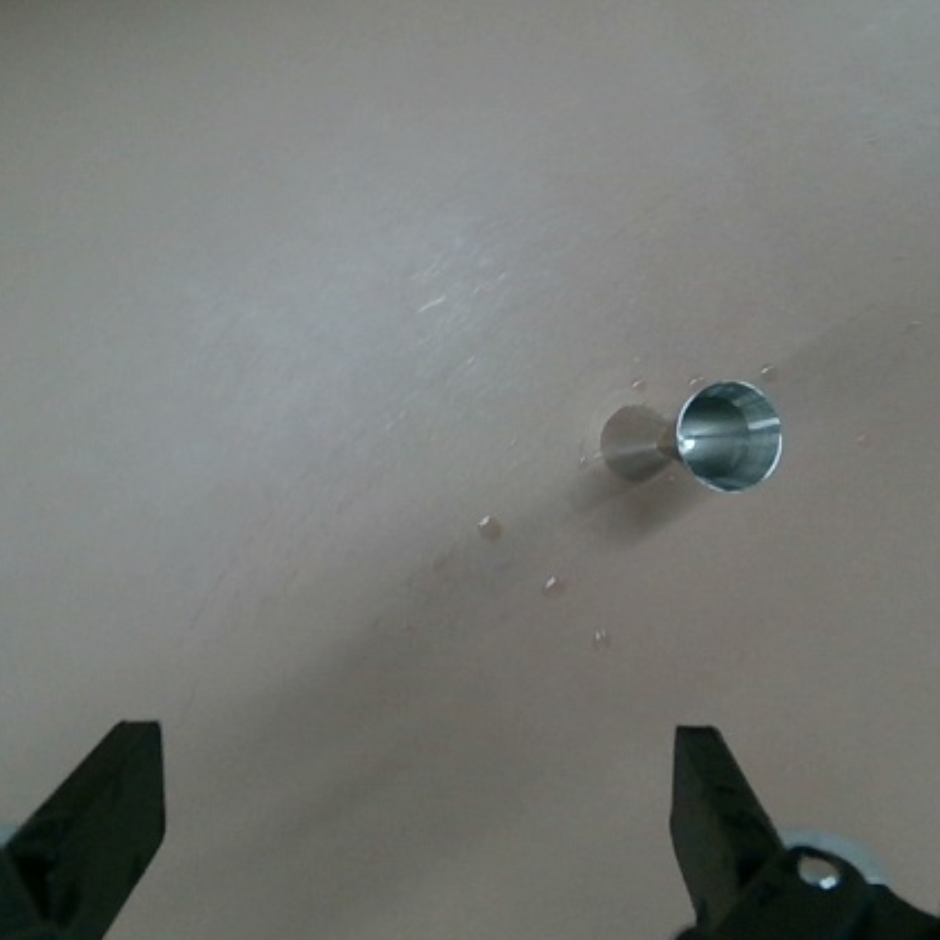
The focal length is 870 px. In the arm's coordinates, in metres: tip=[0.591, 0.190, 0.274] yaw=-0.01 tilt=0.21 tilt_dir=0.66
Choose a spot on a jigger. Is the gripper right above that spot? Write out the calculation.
Jigger: at (724, 436)
Going straight down, the gripper lands at: (369, 557)
Gap right in the picture ≈ 0.155 m
Gap up in the picture ≈ 0.059 m
Picture right, in the arm's axes = (cos(yaw), sin(yaw)) = (cos(-0.01), sin(-0.01)) = (1.000, -0.010)
Picture up, in the arm's axes = (-sin(yaw), cos(yaw)) = (0.010, 1.000)
Move = gap right × picture right + gap up × picture up = 0.155 × (1.000, -0.010) + 0.059 × (0.010, 1.000) = (0.156, 0.057) m
Target = tip + move = (0.591, 0.190) + (0.156, 0.057) = (0.747, 0.247) m
Distance to move = √(0.156² + 0.057²) = 0.166 m
Lined up (within 0.02 m)? 0.166 ≥ 0.02, so no
